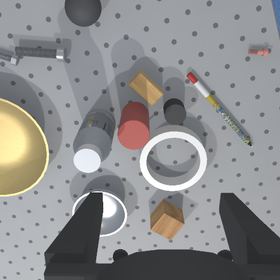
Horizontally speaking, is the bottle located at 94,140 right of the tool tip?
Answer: No
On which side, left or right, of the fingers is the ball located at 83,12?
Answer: Left
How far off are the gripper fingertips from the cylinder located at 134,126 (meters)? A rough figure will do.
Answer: 0.23 m
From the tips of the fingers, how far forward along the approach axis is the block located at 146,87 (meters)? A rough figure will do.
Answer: 0.27 m
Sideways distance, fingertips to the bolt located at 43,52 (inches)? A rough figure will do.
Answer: Left 5 in
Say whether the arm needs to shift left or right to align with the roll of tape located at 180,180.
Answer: Right
